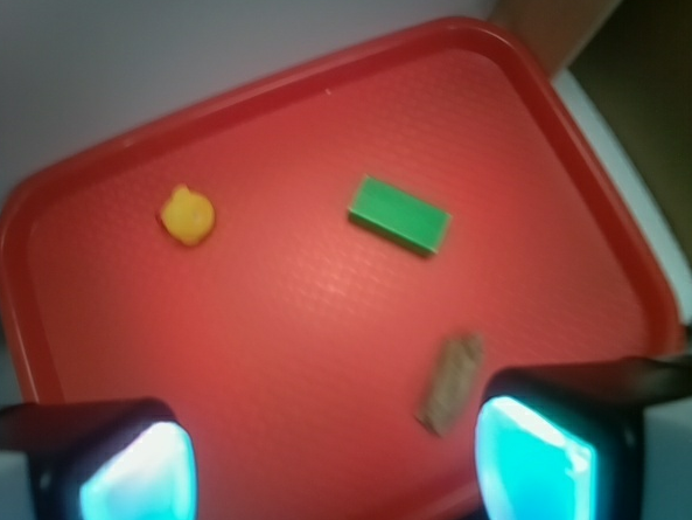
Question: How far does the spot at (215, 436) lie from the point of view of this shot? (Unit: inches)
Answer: around 9.5 in

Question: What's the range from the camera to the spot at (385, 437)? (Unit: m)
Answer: around 0.244 m

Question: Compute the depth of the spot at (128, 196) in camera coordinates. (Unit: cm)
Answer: around 27.7 cm

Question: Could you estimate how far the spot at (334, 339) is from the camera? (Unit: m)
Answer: around 0.257 m

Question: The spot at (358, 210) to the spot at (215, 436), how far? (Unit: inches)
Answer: around 7.0 in

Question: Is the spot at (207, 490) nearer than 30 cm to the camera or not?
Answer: yes

